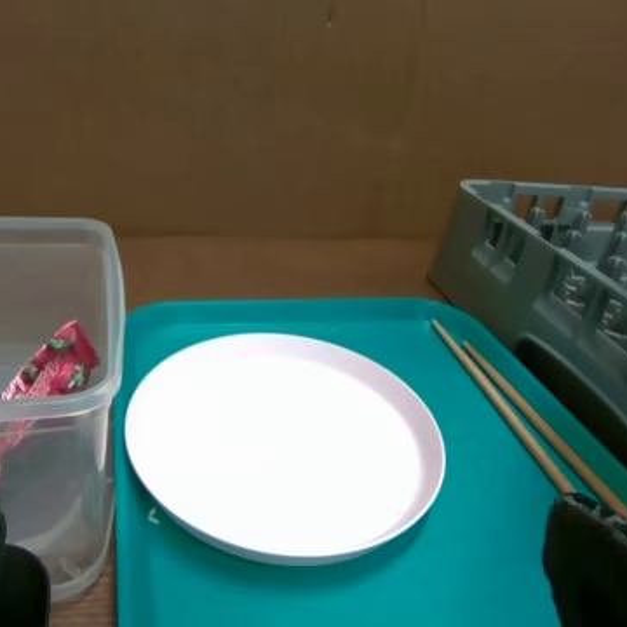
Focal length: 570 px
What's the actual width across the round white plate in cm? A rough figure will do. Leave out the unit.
18
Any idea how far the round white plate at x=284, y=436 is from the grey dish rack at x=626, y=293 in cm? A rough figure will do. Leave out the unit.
24
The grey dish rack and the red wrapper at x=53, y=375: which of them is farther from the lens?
grey dish rack
